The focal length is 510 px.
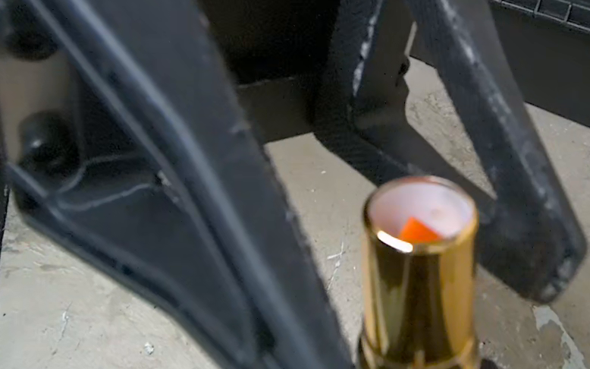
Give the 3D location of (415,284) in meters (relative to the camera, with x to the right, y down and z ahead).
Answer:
(0.017, 0.012, 0.069)

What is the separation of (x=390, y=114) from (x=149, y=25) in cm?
7.3

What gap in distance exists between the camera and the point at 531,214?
0.259ft

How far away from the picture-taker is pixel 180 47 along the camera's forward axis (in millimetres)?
67

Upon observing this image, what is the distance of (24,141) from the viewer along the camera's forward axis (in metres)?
0.10

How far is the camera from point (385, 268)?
7.0 cm

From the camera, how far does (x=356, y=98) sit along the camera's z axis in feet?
0.40

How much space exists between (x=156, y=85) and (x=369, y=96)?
6.8 centimetres

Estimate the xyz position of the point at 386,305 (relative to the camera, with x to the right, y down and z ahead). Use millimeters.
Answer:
(13, 15, 73)

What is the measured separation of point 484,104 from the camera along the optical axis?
0.08 metres

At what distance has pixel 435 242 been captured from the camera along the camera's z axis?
67 mm

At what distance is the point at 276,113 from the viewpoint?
0.13 meters

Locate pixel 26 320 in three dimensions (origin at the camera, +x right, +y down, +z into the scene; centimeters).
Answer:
(-15.8, 7.3, 37.5)

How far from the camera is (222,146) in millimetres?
64

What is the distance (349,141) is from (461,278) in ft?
0.21
